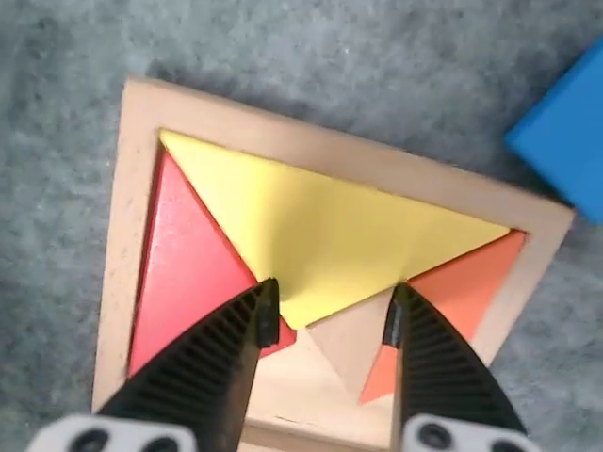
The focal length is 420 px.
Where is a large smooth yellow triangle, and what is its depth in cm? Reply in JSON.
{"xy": [337, 240], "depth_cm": 12.1}
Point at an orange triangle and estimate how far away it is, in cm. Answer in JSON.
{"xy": [462, 286], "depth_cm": 12.5}
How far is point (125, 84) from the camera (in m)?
0.105
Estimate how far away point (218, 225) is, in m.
0.121
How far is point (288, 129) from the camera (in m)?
0.108
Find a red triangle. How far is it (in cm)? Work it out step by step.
Location: (195, 270)
Edges: (146, 263), (255, 280)
Apparent size = √((255 - 146)² + (280 - 263)²) = 110 px
Physical size ≈ 3.2 cm
Depth = focal length × physical size / apparent size = 420 × 3.2 / 110 = 12.2 cm
